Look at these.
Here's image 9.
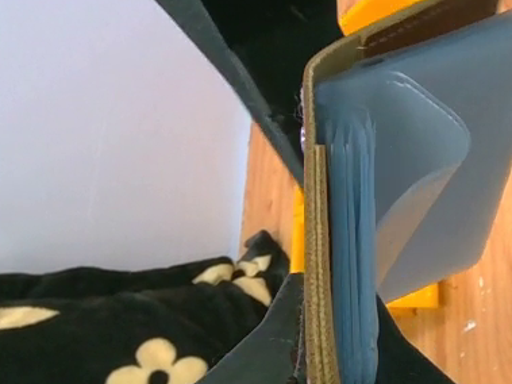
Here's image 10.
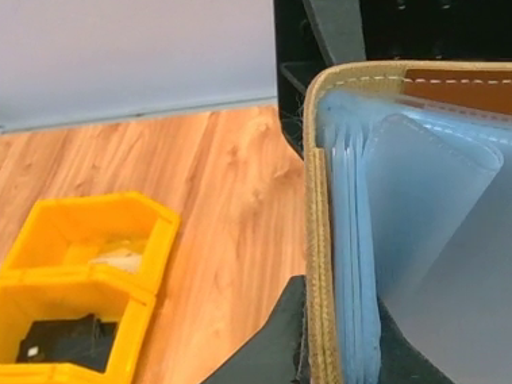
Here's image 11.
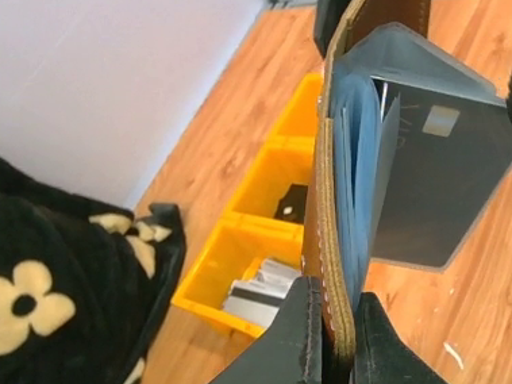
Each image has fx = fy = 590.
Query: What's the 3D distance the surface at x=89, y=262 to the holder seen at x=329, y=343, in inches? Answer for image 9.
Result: around 32.3 inches
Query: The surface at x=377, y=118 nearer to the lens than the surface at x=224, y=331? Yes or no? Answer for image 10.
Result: yes
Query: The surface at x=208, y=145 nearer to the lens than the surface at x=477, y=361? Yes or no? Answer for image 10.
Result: no
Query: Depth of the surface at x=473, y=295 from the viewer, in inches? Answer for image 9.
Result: around 20.5 inches
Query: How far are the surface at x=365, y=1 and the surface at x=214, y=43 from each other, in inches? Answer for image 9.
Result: around 22.6 inches
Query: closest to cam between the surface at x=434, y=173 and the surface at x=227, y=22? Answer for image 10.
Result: the surface at x=434, y=173
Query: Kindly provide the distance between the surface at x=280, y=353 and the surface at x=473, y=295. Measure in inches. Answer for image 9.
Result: around 18.8 inches
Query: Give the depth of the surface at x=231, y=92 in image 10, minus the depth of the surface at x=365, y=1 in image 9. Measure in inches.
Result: 14.2 inches
